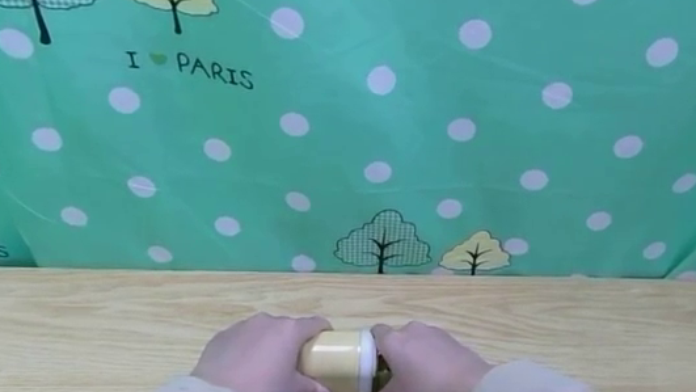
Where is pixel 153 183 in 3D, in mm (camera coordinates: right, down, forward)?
(-193, -13, 610)

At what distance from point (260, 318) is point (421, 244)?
24.0cm

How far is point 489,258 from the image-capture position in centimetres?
67.3

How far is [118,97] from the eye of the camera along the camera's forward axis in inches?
21.80

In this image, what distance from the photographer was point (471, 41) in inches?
20.08

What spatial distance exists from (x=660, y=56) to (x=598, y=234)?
219mm

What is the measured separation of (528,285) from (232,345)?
0.372m

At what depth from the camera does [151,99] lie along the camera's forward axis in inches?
21.96

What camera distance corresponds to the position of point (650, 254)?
2.185ft

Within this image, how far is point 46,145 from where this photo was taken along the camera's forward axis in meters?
0.581

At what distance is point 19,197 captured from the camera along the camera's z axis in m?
0.626

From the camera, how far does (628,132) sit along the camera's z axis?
22.13 inches

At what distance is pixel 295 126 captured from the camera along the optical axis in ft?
1.809

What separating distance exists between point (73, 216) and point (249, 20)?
305mm

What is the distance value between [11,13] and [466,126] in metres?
0.397

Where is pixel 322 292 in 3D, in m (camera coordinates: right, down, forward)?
(-0.028, 0.116, 0.658)

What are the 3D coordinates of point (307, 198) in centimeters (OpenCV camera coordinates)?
(-4.1, 0.3, 61.0)
